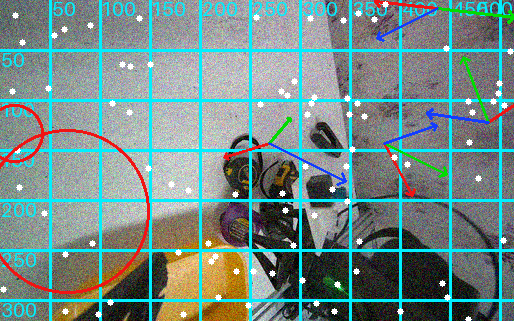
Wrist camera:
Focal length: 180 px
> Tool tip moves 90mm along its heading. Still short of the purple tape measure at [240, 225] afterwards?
Yes
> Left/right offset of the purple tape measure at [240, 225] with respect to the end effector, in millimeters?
It's 24mm left.
